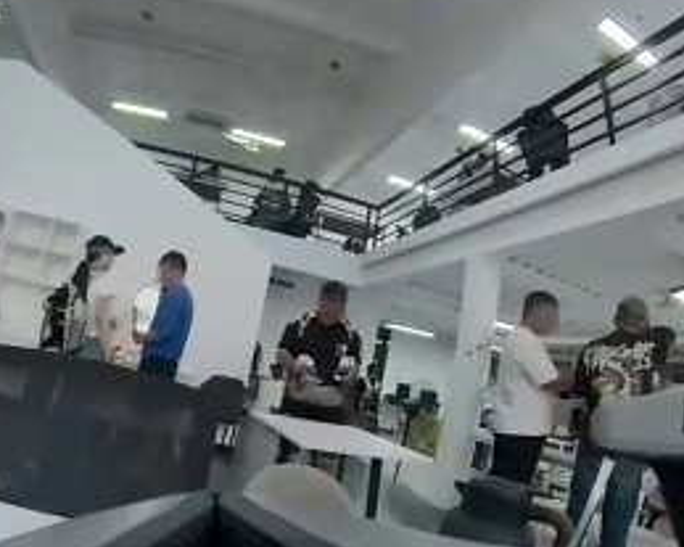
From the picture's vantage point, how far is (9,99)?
9.046 ft

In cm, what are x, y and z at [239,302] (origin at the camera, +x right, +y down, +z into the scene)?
(-91.3, 26.0, 349.5)

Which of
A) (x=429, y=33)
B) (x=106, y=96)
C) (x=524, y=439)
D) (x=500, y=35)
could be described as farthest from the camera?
(x=106, y=96)

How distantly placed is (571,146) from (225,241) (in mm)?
3181

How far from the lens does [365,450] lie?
61.79 inches

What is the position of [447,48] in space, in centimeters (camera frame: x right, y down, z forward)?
(138.7, -270.0, 473.4)

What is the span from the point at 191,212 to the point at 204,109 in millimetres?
3926

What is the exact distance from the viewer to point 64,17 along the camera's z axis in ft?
13.74

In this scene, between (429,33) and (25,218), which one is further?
(429,33)

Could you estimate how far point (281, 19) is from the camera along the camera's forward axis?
16.151 ft

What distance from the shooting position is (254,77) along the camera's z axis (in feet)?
19.13

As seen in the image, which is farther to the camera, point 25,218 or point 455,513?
point 25,218

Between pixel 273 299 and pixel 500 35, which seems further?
pixel 273 299

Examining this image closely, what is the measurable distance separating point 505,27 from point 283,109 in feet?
12.15

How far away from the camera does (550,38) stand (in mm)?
4078

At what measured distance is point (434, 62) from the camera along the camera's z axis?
4935 mm

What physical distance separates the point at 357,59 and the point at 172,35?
8.748ft

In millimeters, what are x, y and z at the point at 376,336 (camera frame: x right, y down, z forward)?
(477, 850, 5488)

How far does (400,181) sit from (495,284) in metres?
3.61

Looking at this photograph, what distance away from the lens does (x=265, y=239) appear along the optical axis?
474.6 centimetres

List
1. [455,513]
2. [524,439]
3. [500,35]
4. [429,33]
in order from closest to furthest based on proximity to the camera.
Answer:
[455,513] → [524,439] → [500,35] → [429,33]

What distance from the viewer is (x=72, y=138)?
2.98 m

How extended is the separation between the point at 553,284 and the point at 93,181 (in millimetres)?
4660
